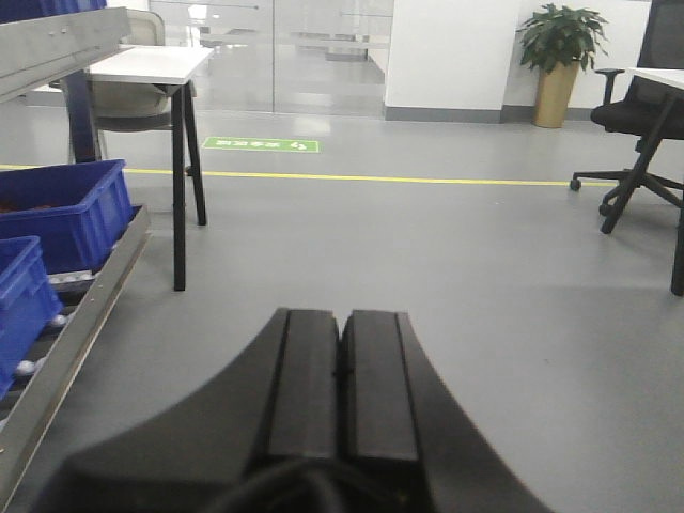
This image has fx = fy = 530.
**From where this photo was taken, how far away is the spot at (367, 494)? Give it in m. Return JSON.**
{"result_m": 0.062}

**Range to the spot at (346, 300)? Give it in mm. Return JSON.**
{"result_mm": 1864}

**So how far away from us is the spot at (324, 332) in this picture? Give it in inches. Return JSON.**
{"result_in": 4.3}

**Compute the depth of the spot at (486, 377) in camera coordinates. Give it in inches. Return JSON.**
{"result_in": 60.4}

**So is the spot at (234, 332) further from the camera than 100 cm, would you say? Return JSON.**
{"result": true}

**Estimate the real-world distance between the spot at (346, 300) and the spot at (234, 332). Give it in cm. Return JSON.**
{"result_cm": 42.0}

